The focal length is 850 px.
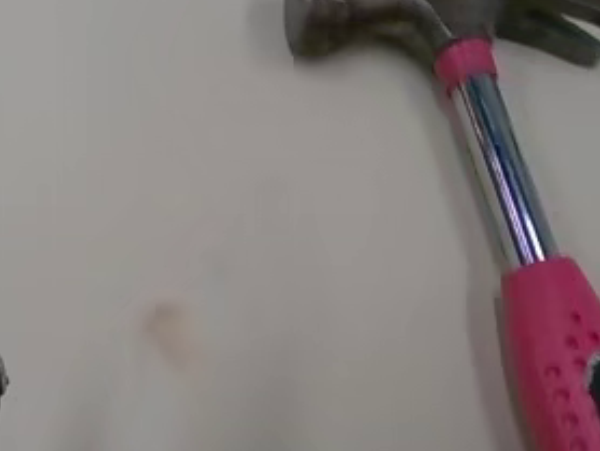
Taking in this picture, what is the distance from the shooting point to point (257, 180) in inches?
6.98

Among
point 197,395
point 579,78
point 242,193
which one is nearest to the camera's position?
point 197,395

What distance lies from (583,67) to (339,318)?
0.09m

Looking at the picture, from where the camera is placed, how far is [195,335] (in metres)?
0.16

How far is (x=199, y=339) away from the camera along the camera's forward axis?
15.8 cm

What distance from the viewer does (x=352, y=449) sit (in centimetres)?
15.2

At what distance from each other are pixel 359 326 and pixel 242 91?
2.31 inches

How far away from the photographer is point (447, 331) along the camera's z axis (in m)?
0.17

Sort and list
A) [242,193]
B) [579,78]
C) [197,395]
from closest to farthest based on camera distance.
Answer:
[197,395], [242,193], [579,78]

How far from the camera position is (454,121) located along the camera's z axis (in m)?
0.19

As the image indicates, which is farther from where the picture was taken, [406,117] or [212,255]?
[406,117]

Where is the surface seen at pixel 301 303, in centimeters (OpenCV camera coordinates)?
(0.0, 1.5, 16.5)

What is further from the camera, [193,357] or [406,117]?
[406,117]

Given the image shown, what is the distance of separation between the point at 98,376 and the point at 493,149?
0.09 meters

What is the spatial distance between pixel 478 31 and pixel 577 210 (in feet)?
0.14

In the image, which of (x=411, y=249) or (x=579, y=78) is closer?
(x=411, y=249)

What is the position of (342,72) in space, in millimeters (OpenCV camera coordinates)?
(9, -34, 194)

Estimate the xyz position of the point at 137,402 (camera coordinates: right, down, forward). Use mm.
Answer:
(-29, 32, 150)

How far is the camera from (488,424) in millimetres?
159

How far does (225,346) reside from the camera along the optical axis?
0.16 meters

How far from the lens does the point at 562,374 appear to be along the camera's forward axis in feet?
0.51

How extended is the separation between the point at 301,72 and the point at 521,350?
0.08m

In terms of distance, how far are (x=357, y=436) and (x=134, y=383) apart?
42 millimetres
